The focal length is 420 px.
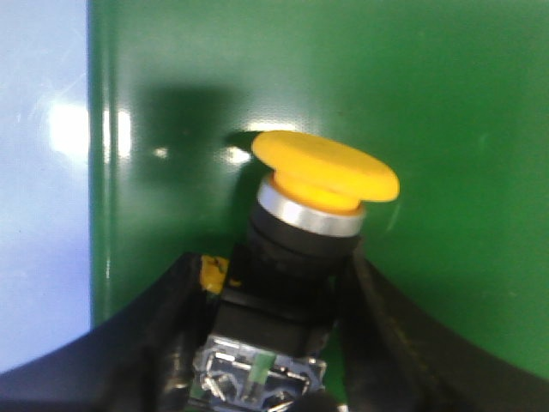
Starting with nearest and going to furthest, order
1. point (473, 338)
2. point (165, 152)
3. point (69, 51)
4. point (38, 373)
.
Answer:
point (38, 373) → point (165, 152) → point (473, 338) → point (69, 51)

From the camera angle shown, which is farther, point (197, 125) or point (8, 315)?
point (8, 315)

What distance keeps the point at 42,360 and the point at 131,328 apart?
15 mm

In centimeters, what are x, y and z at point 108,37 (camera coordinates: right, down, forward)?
(-5.1, -4.6, 13.0)

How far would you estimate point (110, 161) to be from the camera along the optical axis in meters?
0.135

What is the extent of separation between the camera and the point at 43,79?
0.186 meters

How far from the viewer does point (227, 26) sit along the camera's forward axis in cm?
13.6

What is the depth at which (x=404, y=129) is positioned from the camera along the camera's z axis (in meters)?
0.148

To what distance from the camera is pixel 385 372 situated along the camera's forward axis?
8.2 cm

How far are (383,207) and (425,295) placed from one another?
38 mm

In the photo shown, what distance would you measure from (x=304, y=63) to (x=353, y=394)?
9.9 centimetres

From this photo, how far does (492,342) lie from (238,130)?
12.7 centimetres

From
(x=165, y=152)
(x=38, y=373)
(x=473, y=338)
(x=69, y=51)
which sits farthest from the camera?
(x=69, y=51)

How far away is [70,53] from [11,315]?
122 millimetres

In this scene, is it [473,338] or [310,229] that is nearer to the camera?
[310,229]

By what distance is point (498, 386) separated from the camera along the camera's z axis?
6.5cm

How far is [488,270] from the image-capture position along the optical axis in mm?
160

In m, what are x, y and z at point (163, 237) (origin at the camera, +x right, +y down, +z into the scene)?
(-0.037, 0.017, 0.140)

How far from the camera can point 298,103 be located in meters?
0.142

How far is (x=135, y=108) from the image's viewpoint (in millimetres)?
135

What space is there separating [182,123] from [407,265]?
95 millimetres

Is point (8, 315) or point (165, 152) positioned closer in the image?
point (165, 152)

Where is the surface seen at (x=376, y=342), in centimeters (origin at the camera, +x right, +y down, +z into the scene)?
(2.1, 3.2, 8.7)
